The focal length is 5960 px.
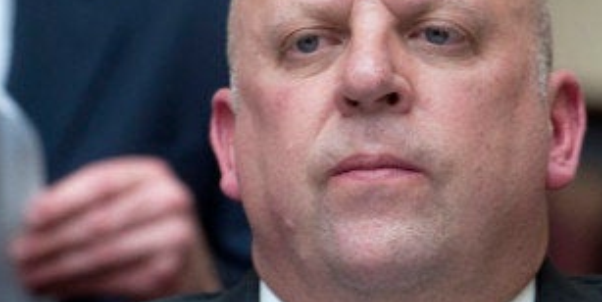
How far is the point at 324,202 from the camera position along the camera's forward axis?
466 centimetres

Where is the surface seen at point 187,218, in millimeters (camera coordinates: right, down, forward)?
(-112, 66, 5856)

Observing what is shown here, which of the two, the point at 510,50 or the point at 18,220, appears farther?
the point at 18,220

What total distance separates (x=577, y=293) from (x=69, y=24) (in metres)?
1.43

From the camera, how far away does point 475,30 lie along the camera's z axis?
4.80 metres

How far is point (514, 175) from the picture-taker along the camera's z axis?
477cm

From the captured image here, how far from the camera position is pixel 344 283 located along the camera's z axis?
4676mm

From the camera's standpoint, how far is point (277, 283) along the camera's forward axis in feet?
15.9

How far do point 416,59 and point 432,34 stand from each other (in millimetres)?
40

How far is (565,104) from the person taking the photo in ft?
16.5

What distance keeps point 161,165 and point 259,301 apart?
995 millimetres

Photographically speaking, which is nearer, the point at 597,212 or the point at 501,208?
the point at 501,208

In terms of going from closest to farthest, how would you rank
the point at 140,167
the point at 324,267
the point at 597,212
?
the point at 324,267, the point at 140,167, the point at 597,212

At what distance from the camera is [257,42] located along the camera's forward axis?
4.88 m

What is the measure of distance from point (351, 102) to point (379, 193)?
9cm

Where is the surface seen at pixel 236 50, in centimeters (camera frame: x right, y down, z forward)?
(-5, -8, 497)

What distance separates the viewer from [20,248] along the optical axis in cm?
589

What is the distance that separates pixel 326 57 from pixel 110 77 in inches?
60.1

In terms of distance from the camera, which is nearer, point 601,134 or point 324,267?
point 324,267

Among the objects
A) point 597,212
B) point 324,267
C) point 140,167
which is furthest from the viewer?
point 597,212

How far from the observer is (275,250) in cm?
482

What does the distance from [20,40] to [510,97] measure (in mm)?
1553

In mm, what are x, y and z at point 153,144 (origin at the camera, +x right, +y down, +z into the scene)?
(-153, -7, 6187)
